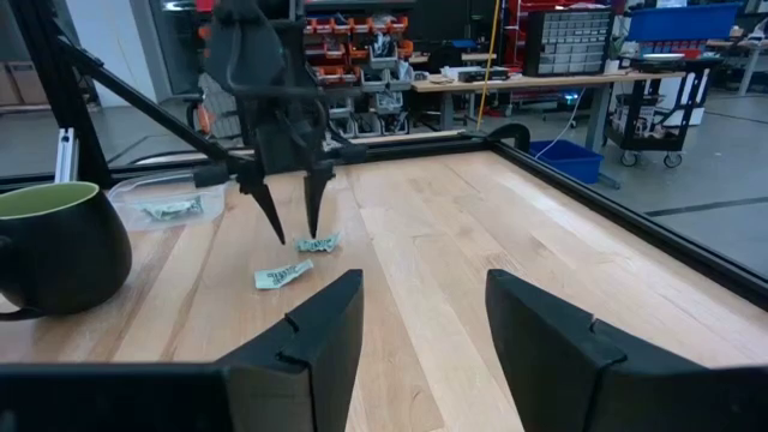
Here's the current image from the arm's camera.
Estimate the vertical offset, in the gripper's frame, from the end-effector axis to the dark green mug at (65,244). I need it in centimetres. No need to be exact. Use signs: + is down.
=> 8
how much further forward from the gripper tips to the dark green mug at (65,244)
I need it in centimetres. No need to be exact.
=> 20
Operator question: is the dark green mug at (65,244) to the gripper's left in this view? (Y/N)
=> Y.
